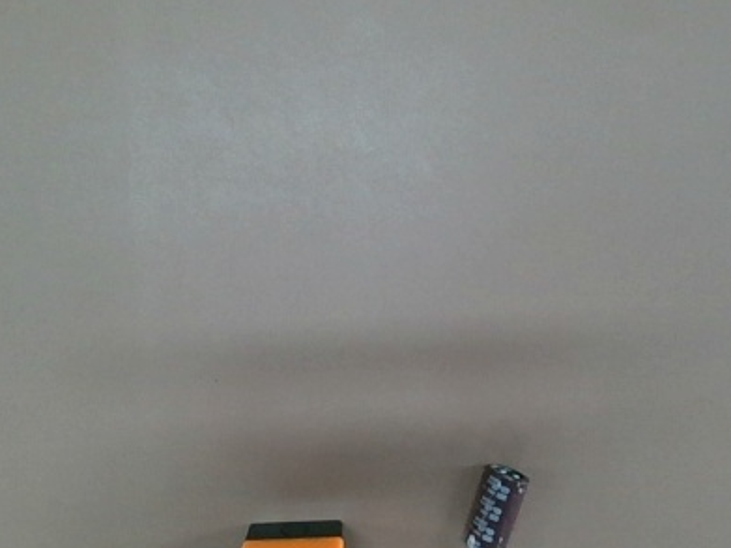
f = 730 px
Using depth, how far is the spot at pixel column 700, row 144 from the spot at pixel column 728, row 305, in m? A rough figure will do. 0.12 meters.
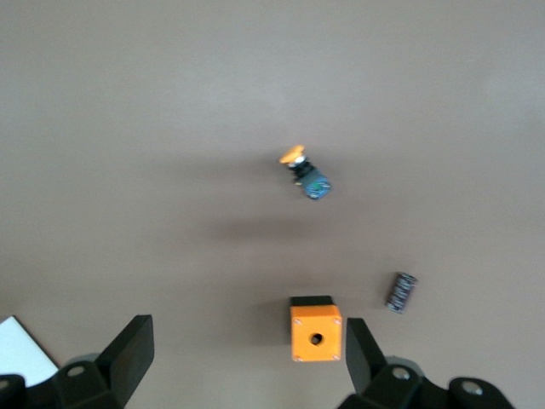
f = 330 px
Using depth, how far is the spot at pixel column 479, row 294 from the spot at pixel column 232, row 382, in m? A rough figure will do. 0.46 meters.
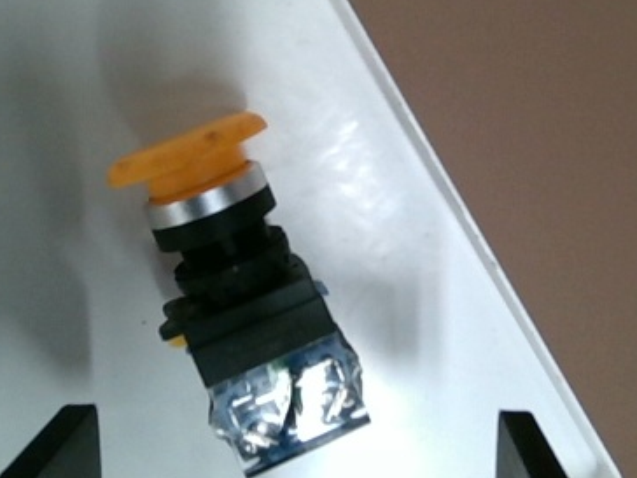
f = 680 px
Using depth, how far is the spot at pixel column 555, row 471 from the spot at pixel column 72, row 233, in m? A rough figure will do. 0.13 meters.
